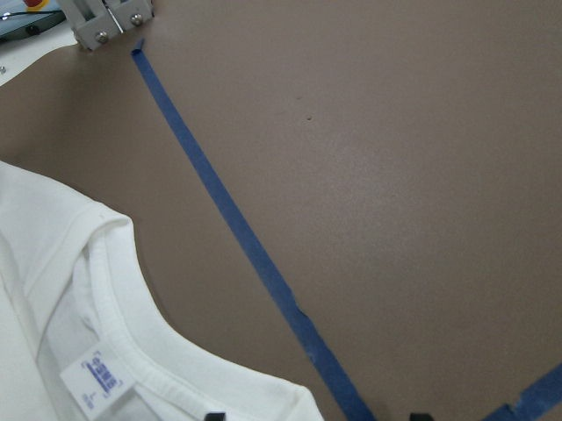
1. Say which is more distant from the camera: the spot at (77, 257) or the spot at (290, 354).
spot at (77, 257)
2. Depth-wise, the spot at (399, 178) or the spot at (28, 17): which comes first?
spot at (399, 178)
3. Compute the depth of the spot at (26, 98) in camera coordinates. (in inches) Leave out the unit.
13.3
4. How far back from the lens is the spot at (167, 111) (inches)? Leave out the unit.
11.5
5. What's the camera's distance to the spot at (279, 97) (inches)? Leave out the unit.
10.8
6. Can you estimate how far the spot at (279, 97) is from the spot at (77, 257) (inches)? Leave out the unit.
6.4
